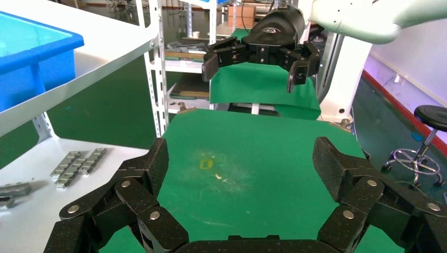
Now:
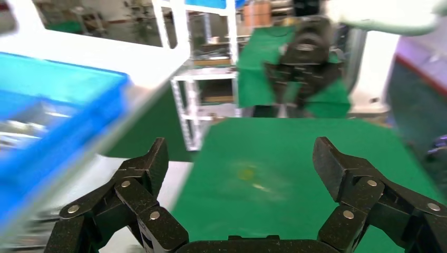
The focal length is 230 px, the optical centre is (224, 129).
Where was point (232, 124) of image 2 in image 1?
[201, 115]
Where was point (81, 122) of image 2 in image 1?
[11, 75]
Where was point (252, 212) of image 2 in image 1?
[208, 201]
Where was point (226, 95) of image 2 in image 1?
[201, 91]
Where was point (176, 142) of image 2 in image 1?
[147, 133]
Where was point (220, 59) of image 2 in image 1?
[197, 54]
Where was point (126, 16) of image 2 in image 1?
[107, 1]
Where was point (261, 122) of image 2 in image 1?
[232, 115]
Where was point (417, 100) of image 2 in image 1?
[380, 116]
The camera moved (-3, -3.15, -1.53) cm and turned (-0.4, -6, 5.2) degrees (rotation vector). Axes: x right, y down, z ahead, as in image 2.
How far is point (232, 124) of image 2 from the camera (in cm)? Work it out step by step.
Match in image 1: (201, 115)
Lens distortion: small
With the camera's turn undone = (201, 115) rotated by (0.4, 6, -5.2) degrees = (224, 115)
Shift in y = 115 - 124 = -9 px, too small to triangulate
Depth by eye ≈ 77.2 cm
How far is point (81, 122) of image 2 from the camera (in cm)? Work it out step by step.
Match in image 1: (11, 75)
Lens distortion: small
With the camera's turn undone = (11, 75) rotated by (0.4, 6, -5.2) degrees = (48, 95)
Shift in x = 48 - 81 = -33 px
Pixels from centre = 48 - 224 = -176 px
Depth = (focal length × move right - pixels from centre × move ahead) / shift = (230 × (-3) - (-176) × (-1.53)) / (-33) = (-690 - 269.28) / (-33) = -959.28 / (-33) = 29.1 cm
